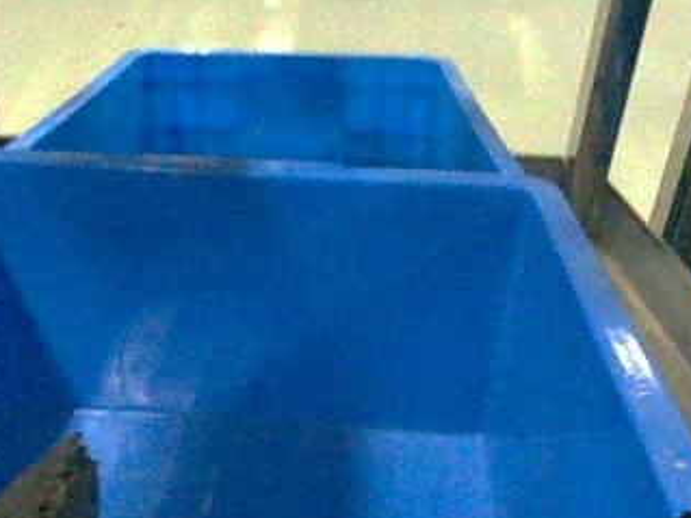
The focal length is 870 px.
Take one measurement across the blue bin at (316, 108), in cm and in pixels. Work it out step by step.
Actual size ≈ 32.8 cm
Opposite edges: (79, 97), (483, 117)
Size in pixels = √((483 − 79)² + (117 − 97)²) = 404 px
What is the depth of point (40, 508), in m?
0.083
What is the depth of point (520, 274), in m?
0.472
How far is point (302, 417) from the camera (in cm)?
54.5
